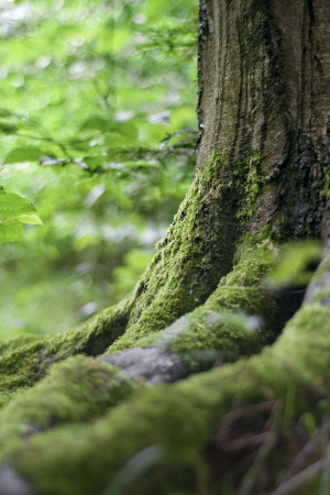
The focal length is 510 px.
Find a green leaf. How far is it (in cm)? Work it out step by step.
Pixel: (23, 155)
Edge pixels: (4, 158), (42, 152)
Span in pixels = √((42 - 4)² + (158 - 152)²) = 38 px
True span ≈ 7.5 cm
Distance = focal length × true span / span in pixels = 510 × 7.5 / 38 = 100.7 cm
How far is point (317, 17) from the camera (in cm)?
92.8
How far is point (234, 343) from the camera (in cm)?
68.2
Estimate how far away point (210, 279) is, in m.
0.88
